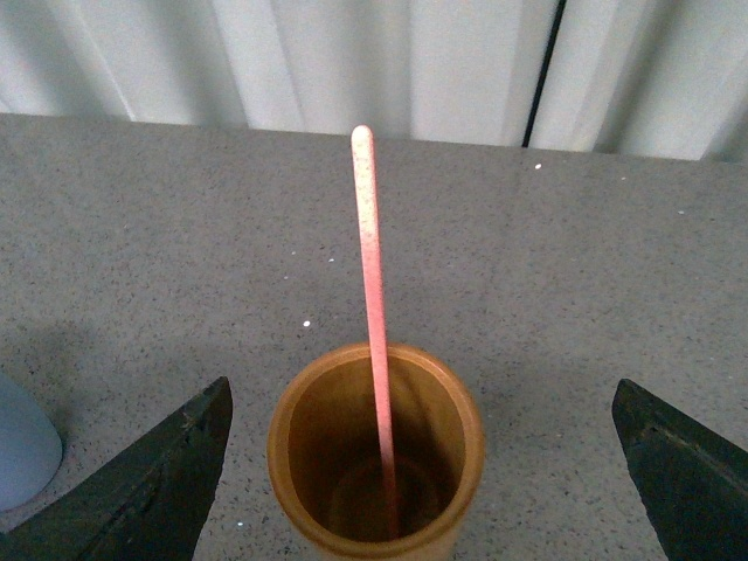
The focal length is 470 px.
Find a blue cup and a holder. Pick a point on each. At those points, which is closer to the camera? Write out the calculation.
Blue cup: pixel (21, 444), depth ≈ 25.8 cm
Holder: pixel (283, 462), depth ≈ 17.1 cm
Depths: 17.1 < 25.8
Answer: holder
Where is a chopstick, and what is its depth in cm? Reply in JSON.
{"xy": [372, 293], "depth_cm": 17.3}
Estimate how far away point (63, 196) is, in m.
0.477
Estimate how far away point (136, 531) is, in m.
0.068
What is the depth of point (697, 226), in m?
0.411
